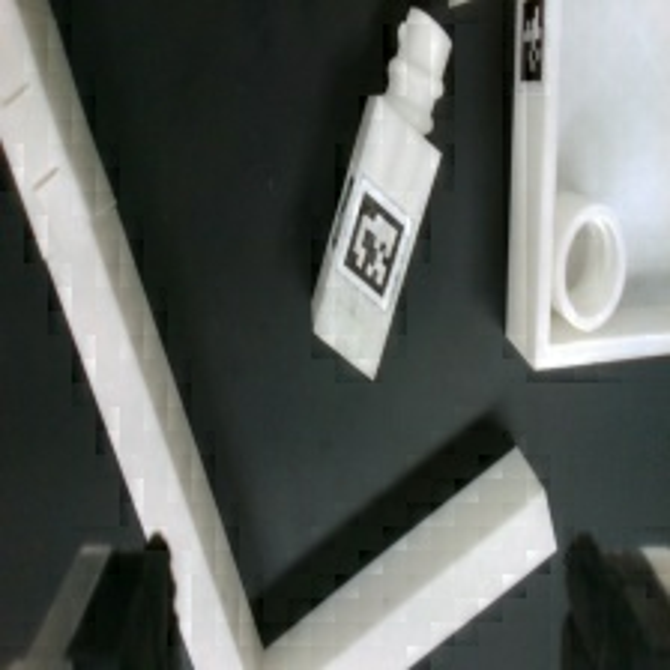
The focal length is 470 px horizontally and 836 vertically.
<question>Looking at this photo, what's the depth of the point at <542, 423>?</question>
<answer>10in</answer>
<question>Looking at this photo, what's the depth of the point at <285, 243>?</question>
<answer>9in</answer>
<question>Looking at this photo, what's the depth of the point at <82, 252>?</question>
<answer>7in</answer>
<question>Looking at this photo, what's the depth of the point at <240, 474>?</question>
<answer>10in</answer>
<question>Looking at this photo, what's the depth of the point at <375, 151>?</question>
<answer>8in</answer>
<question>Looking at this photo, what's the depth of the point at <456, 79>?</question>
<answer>9in</answer>
